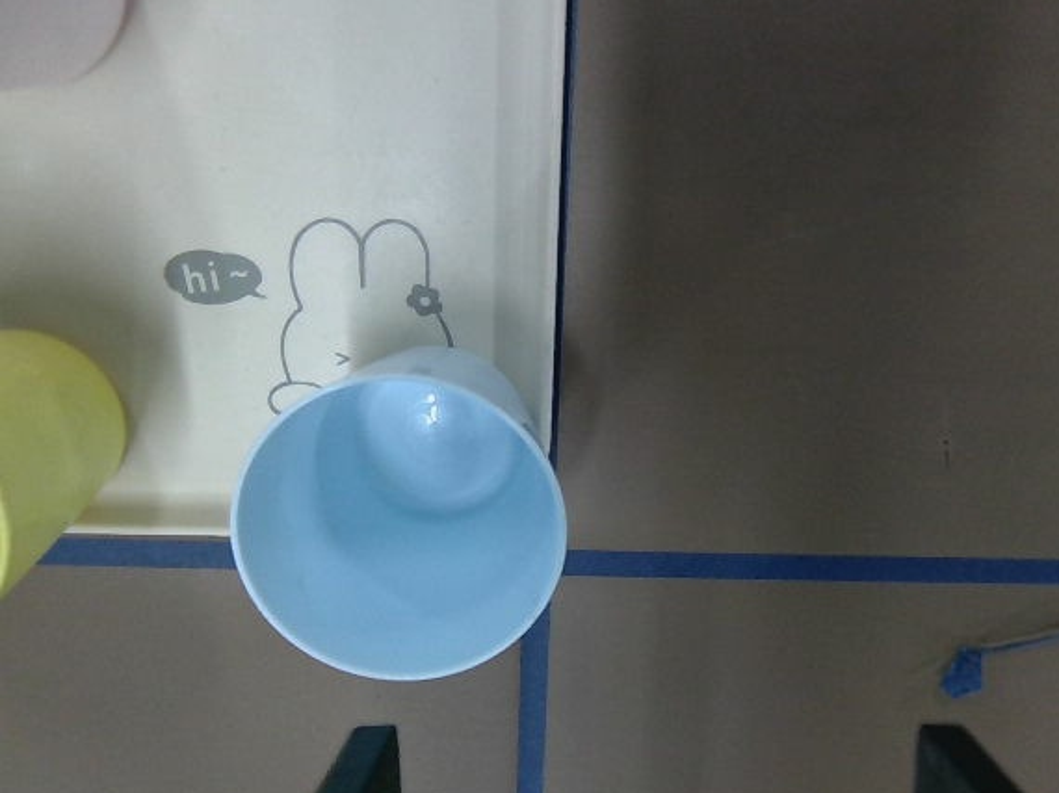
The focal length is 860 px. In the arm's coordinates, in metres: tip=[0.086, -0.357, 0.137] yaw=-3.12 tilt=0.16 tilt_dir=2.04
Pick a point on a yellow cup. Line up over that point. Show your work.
Yellow cup: at (64, 429)
Where the gripper would land: (608, 499)
Gap right in the picture ≈ -0.146 m
Gap up in the picture ≈ 0.043 m
Picture right, in the arm's axes = (cos(yaw), sin(yaw)) = (cos(-3.12), sin(-3.12)) = (-1.000, -0.022)
Picture up, in the arm's axes = (-sin(yaw), cos(yaw)) = (0.022, -1.000)
Move = gap right × picture right + gap up × picture up = -0.146 × (-1.000, -0.022) + 0.043 × (0.022, -1.000) = (0.147, -0.040) m
Goal = tip + move = (0.086, -0.357) + (0.147, -0.040) = (0.233, -0.397) m
Length of the move = √(0.147² + (-0.040)²) = 0.152 m
Lined up to begin with (within 0.02 m)? 0.152 ≥ 0.02, so no
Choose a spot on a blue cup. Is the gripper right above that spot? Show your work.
Blue cup: at (398, 513)
Where the gripper would land: (608, 499)
Gap right in the picture ≈ -0.068 m
Gap up in the picture ≈ 0.003 m
Picture right, in the arm's axes = (cos(yaw), sin(yaw)) = (cos(-3.12), sin(-3.12)) = (-1.000, -0.022)
Picture up, in the arm's axes = (-sin(yaw), cos(yaw)) = (0.022, -1.000)
Move = gap right × picture right + gap up × picture up = -0.068 × (-1.000, -0.022) + 0.003 × (0.022, -1.000) = (0.068, -0.002) m
Goal = tip + move = (0.086, -0.357) + (0.068, -0.002) = (0.154, -0.359) m
Length of the move = √(0.068² + (-0.002)²) = 0.068 m
Lined up (within 0.02 m)? 0.068 ≥ 0.02, so no
